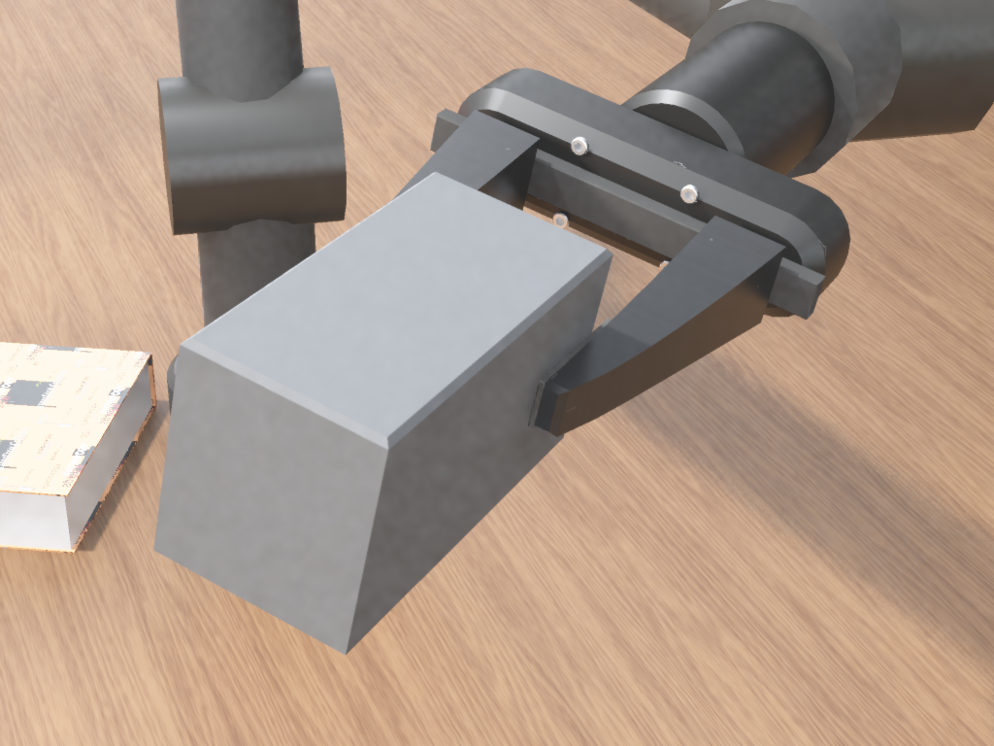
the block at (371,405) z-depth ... 0.379 m.
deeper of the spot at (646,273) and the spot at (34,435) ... The spot at (646,273).
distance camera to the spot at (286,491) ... 0.389 m.
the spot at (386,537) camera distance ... 0.392 m.
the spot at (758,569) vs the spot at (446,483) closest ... The spot at (446,483).
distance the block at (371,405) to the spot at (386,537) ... 0.030 m.
